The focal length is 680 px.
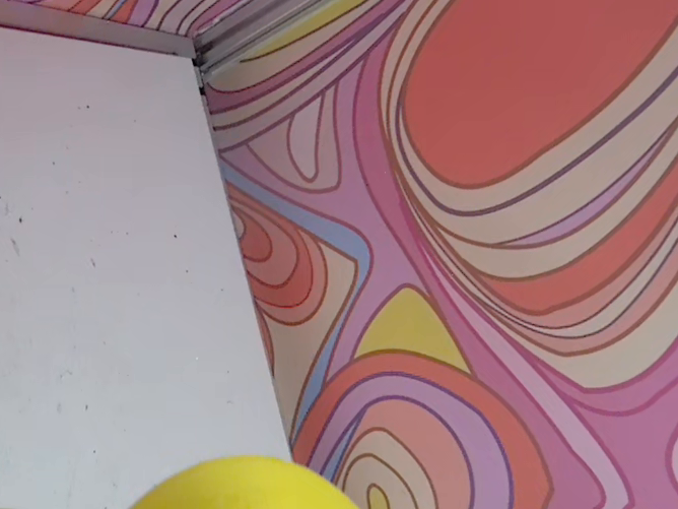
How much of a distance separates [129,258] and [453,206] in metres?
0.302

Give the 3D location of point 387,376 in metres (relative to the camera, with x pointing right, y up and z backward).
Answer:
(0.043, -0.119, -0.718)

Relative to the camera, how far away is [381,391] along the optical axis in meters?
0.724

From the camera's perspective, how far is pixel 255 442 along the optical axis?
659 mm

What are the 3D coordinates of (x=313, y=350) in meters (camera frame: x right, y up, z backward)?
(-0.033, -0.100, -0.759)

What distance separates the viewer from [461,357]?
0.682 m

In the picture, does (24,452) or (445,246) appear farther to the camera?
(445,246)

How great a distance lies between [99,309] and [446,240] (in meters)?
0.330

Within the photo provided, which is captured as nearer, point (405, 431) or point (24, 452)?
point (24, 452)

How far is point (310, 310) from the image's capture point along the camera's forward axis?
757mm

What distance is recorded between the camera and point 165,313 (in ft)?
1.943

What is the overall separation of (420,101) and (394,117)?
0.028 metres

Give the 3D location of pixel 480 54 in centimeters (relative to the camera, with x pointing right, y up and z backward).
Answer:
(11.2, 15.8, -66.1)

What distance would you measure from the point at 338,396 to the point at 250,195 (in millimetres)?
233

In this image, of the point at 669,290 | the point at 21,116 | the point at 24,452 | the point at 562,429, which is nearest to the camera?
the point at 24,452

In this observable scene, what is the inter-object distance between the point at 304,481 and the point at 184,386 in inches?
20.06

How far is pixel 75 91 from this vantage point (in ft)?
1.840

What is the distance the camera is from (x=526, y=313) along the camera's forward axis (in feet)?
2.147

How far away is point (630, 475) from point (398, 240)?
0.272 meters

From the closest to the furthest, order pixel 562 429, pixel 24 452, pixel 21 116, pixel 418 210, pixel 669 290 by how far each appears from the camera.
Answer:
pixel 24 452 < pixel 21 116 < pixel 669 290 < pixel 562 429 < pixel 418 210

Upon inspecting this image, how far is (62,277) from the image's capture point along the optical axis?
50.1 centimetres

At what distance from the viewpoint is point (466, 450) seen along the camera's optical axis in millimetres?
684
